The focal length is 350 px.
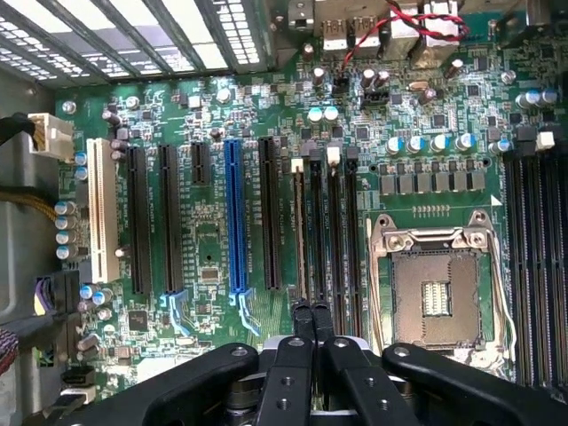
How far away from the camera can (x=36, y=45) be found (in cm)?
17.1

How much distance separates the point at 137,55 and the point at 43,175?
9.7cm

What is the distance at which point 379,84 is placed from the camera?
205 millimetres

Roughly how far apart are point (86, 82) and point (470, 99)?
236mm

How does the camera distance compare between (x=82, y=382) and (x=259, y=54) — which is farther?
(x=82, y=382)

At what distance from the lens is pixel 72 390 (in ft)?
0.70

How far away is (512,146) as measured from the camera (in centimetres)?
20.4

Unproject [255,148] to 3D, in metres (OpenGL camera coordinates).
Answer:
(-0.017, 0.042, -0.214)

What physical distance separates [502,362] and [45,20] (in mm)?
291

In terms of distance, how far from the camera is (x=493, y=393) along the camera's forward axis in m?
0.08

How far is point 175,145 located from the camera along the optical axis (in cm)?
21.7

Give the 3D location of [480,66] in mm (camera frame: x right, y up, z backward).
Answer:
(117, 89, -205)

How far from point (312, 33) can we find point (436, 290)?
0.549 feet

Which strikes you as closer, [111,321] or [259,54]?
[259,54]

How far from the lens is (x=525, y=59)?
8.06 inches

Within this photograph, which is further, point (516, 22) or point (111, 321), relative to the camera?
point (111, 321)

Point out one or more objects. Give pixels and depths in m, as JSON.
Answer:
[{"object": "ram", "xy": [301, 231], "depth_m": 0.207}, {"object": "empty processor socket", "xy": [435, 294], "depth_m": 0.204}]

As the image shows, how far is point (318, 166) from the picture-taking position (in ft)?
0.65
